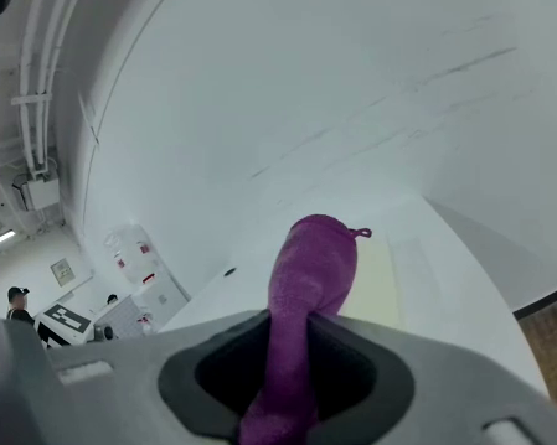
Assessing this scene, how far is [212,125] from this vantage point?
0.722 m

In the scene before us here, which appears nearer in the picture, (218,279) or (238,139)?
(238,139)

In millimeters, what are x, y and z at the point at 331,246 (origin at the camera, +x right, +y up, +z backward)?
(34, -15, -117)

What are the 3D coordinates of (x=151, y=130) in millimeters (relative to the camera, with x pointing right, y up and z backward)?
(-722, 520, -888)

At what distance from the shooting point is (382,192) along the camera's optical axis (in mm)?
559

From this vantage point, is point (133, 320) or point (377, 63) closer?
point (377, 63)

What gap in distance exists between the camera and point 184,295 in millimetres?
1379

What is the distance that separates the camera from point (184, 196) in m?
0.948

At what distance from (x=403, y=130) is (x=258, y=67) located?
1.778ft

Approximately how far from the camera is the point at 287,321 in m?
0.099

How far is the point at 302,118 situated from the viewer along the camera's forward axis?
577 mm

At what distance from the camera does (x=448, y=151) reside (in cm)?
42.9

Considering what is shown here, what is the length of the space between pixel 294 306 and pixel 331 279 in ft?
0.094

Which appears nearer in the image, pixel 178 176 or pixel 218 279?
pixel 218 279

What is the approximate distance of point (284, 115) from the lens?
1.957 feet

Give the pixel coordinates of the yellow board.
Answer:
[376,278]

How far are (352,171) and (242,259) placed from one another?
64.1 centimetres

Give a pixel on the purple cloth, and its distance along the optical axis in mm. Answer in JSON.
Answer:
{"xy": [300, 329], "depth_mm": 97}

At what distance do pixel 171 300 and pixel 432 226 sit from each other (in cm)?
162.8
